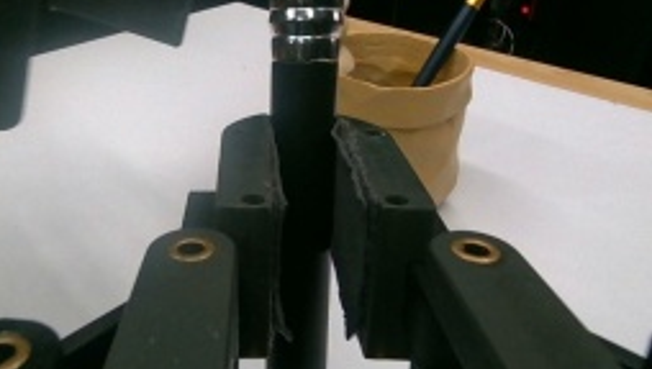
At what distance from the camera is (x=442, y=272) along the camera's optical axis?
0.068 metres

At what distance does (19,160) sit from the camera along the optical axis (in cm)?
31.3

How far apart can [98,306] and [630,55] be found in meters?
1.663

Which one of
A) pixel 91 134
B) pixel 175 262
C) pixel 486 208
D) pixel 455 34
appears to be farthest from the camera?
pixel 91 134

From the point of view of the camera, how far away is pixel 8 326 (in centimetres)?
5.8

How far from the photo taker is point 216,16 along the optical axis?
0.571 m

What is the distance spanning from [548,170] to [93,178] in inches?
10.04

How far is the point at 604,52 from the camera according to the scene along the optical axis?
164.8 centimetres

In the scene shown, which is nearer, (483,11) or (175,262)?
(175,262)

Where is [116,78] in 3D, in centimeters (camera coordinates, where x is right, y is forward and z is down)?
(-16.7, 42.4, -8.5)

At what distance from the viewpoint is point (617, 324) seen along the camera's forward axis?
234mm

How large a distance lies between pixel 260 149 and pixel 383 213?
0.023 m

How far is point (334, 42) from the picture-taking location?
0.275ft

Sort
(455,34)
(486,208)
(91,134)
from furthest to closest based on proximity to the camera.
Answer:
(91,134) → (486,208) → (455,34)

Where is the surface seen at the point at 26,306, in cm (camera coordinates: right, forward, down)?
(-12.3, 22.0, 5.1)

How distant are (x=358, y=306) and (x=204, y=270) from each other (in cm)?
2.5

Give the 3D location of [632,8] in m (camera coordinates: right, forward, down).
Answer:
(0.801, 1.550, -0.468)

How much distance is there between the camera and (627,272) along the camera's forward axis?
0.852 ft

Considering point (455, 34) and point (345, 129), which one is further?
point (455, 34)

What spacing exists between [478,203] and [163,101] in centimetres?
22.7

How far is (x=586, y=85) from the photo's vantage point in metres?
0.488

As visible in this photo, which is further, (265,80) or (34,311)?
(265,80)

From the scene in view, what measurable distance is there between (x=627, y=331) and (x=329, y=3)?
20.5cm
